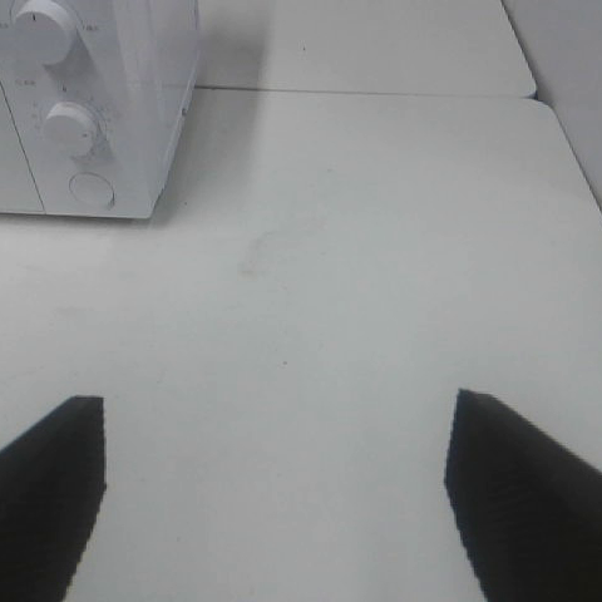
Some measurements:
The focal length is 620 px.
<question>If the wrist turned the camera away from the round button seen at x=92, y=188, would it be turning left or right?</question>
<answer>Right</answer>
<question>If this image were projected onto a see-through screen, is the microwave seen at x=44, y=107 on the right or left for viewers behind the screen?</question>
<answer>Right</answer>
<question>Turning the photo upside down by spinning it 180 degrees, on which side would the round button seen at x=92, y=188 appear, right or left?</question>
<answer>Right</answer>
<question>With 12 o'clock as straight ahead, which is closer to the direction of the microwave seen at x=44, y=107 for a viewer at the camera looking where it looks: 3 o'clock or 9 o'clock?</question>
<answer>9 o'clock</answer>
